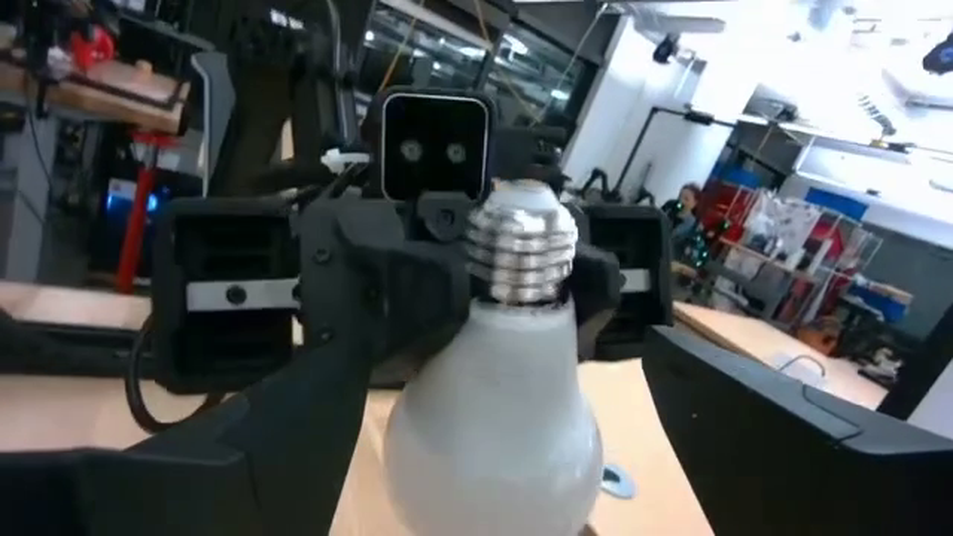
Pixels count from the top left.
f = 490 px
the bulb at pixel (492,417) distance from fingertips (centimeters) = 1.8
